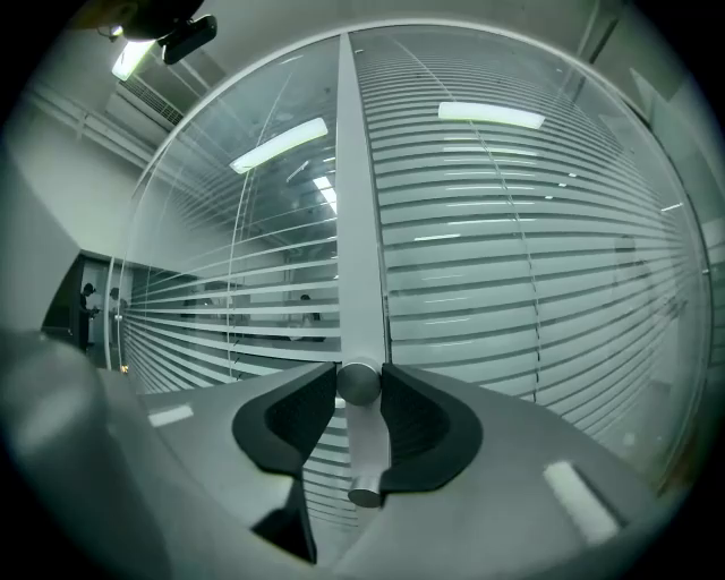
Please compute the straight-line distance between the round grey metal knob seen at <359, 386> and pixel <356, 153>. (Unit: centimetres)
~20.4 cm
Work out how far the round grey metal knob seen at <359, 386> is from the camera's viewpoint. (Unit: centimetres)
~11.5 cm
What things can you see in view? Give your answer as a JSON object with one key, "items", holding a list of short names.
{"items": ["glass panels", "horizontal blinds", "vertical metal post", "round metal knobs", "black gripper fingers", "ceiling lights", "person in the background"]}
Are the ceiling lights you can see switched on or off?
Switched on
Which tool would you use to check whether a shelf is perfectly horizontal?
A spirit level
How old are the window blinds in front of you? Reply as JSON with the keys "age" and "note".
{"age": null, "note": "I can't tell the age of the blinds from a photo."}
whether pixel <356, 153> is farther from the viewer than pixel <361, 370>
yes
